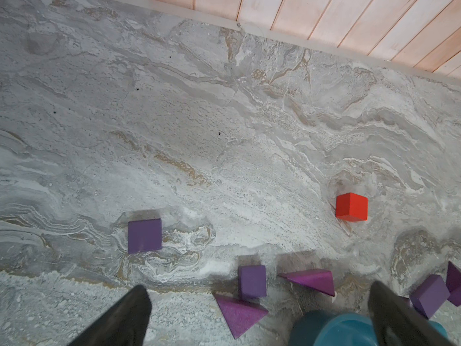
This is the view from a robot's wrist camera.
(1) Which should a helper touch first if told to work through the objects from left to right in this photo, the purple cube at (144, 232) or the purple brick at (430, 295)?
Solution: the purple cube
(2) If this shot were printed on clear film and looked at from the front, would the purple cube at (144, 232) appear on the right or left of the purple brick at (430, 295)?
Solution: left
